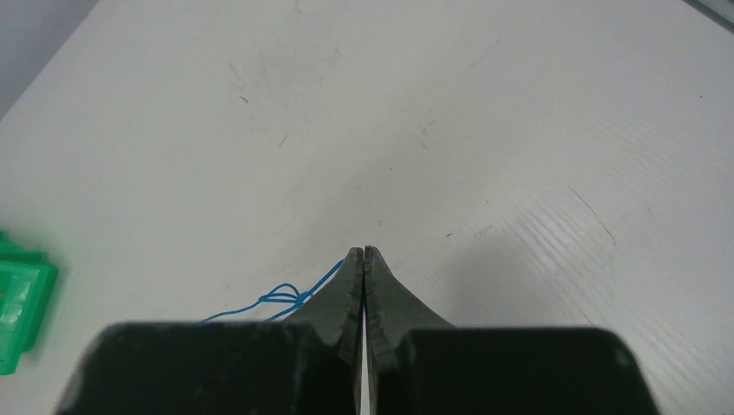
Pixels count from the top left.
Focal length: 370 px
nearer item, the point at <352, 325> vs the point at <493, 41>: The point at <352, 325>
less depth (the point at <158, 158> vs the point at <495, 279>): The point at <495, 279>
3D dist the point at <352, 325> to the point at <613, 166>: 25.4 cm
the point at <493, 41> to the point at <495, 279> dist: 18.8 cm
